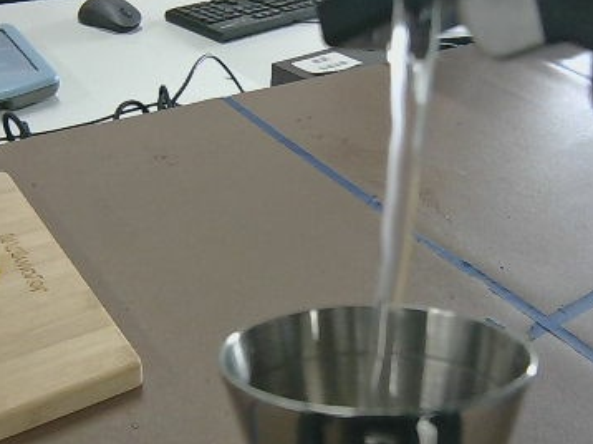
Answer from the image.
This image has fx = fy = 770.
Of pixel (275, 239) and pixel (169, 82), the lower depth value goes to pixel (275, 239).
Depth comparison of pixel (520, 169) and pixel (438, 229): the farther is pixel (520, 169).
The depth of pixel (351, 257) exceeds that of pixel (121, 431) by 0.143 metres.
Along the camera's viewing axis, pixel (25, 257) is 0.481 metres out.
